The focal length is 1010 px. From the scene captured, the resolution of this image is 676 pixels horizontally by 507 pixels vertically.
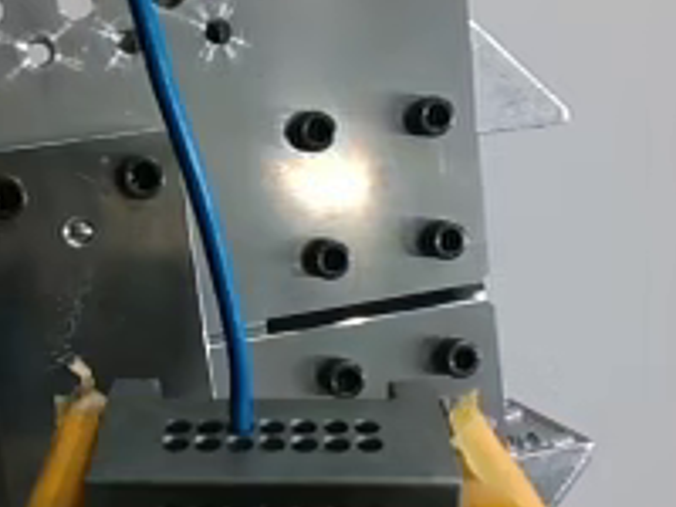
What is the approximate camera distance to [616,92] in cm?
30.3

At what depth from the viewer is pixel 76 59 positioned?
0.730 feet

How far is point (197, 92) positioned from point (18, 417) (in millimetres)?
84

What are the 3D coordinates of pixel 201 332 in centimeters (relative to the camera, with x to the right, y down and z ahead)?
(-3.2, 1.8, 23.2)

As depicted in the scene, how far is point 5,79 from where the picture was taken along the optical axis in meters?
0.22

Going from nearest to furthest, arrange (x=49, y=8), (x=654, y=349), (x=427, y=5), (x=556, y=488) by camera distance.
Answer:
(x=49, y=8) < (x=427, y=5) < (x=556, y=488) < (x=654, y=349)

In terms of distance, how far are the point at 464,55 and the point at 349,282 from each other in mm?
61

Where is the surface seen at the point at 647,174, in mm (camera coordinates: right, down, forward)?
(90, -23, 310)

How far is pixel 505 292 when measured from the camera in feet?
0.98

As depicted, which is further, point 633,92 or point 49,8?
point 633,92

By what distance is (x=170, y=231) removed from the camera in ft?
0.75

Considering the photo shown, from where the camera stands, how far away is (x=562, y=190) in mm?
301

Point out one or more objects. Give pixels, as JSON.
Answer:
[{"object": "cable", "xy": [184, 147]}, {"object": "grey connector", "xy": [275, 478]}]

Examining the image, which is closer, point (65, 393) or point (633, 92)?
point (65, 393)

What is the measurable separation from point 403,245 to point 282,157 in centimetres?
3.7

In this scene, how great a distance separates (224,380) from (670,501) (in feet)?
0.55

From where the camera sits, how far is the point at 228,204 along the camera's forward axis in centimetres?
23.7

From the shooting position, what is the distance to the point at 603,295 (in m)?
0.31
